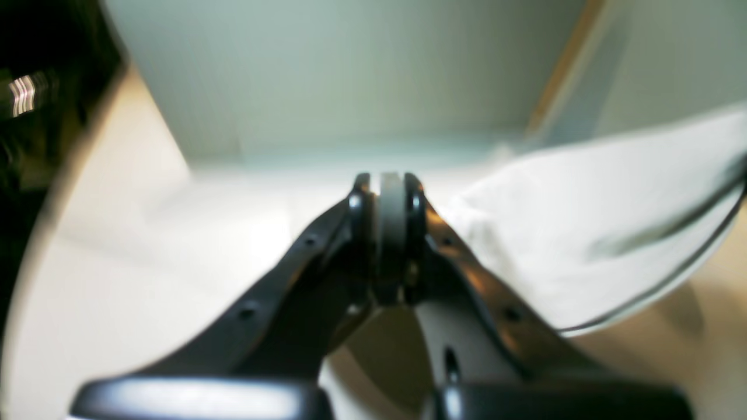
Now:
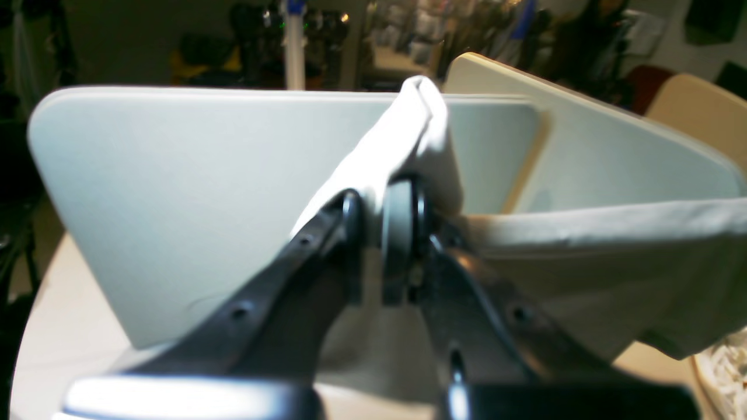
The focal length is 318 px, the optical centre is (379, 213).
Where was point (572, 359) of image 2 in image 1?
on the gripper
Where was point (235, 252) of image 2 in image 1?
[270, 32]
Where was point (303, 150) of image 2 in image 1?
out of view
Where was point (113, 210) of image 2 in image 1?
out of view
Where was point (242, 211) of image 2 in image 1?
out of view
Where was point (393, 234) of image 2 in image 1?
moved
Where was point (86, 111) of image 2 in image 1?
out of view
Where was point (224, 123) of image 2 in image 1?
out of view
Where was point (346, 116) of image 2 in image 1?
out of view
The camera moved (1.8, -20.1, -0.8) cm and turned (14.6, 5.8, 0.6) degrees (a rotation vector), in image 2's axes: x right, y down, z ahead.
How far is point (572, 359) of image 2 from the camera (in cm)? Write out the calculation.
In image 1: it moves with the camera, so can't triangulate
Depth by eye ≈ 5.3 cm
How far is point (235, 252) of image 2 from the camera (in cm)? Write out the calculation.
In image 1: (270, 32)
Lens distortion: small
With the camera's turn undone = (270, 32) rotated by (-14.6, -5.8, -0.6) degrees = (245, 124)
Parallax in y = 124 - 252 = -128 px
Pixels from centre = 124 - 213 = -89 px
Depth = (focal length * move down - pixels from centre * move ahead) / parallax = (318 * (-20.1) - (-89) * (-0.8)) / (-128) = (-6391.8 - 71.2) / (-128) = -6463 / (-128) = 50.5 cm
